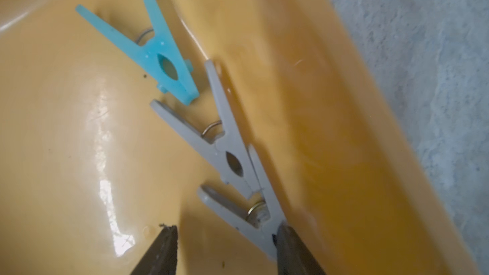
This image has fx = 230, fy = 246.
<question>Suppose a detector swapped the horizontal pixel positions of the teal clothespin seen at (x=160, y=48) and the grey clothespin seen at (x=234, y=158), with x growing rightward. Would the x-value it gives the grey clothespin seen at (x=234, y=158) be too large or too small?</question>
<answer>too small</answer>
<question>If the arm slides the grey clothespin seen at (x=234, y=158) to the right in the image, does that move it toward or away from the teal clothespin seen at (x=160, y=48)?</question>
<answer>away from</answer>
<question>If you cropped rows off the bottom of the photo one at a time, which of the teal clothespin seen at (x=160, y=48) or the grey clothespin seen at (x=234, y=158) would disappear first?</question>
<answer>the grey clothespin</answer>
<question>After mirroring the image left-to-right, which would appear higher, the teal clothespin seen at (x=160, y=48) or the grey clothespin seen at (x=234, y=158)?</question>
<answer>the teal clothespin</answer>
